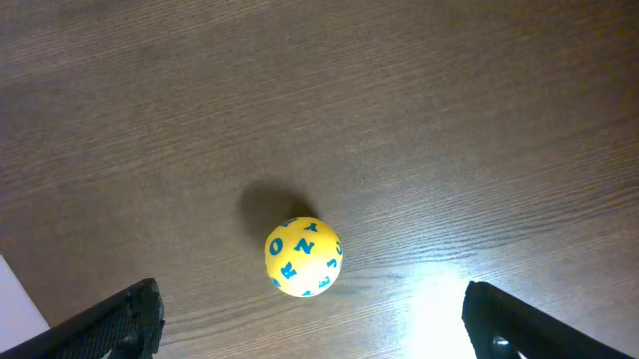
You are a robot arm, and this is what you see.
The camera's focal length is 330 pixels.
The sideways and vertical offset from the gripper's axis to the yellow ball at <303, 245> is 11mm to the left and 79mm down.
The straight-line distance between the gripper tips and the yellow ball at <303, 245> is 154mm.
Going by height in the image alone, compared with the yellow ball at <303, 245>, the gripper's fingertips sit lower.
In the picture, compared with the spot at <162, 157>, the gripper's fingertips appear lower.
